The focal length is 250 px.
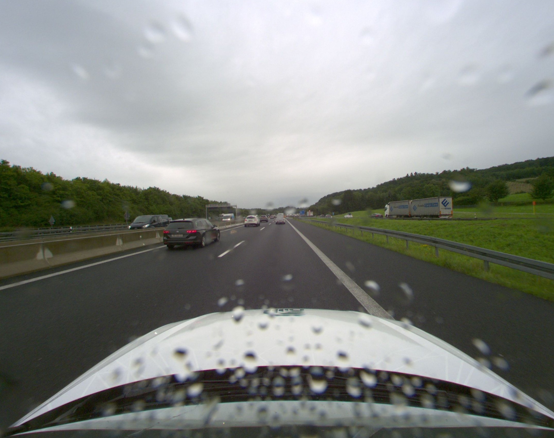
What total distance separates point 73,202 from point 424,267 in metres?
69.7

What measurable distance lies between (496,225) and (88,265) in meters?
17.7

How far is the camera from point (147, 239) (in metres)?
13.6

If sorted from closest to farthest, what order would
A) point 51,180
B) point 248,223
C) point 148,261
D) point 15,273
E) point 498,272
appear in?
point 498,272
point 15,273
point 148,261
point 248,223
point 51,180

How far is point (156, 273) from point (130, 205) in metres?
81.0

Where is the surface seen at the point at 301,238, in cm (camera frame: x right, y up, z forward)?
(164, -124, 1629)

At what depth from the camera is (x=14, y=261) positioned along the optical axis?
695 centimetres

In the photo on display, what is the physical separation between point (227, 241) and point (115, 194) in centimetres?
7644

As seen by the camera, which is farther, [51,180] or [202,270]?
[51,180]

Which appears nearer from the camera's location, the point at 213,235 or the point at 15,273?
the point at 15,273

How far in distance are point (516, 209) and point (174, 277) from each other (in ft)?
227

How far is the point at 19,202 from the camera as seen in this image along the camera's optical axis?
43.5 m

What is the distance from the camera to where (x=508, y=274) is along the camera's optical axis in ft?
18.8

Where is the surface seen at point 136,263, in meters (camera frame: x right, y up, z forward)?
(-4.66, -1.46, 8.35)

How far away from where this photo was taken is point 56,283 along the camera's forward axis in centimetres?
613

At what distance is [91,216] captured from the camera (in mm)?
57325

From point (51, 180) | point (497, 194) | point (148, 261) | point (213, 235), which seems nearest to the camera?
point (148, 261)

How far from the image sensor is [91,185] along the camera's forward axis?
63438 millimetres

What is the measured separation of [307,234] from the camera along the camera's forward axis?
65.1ft

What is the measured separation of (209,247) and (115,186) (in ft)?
270

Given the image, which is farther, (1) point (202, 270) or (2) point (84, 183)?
(2) point (84, 183)

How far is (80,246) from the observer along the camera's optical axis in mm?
9182

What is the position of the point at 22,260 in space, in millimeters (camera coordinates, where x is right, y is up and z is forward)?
(-7201, -1156, 7185)
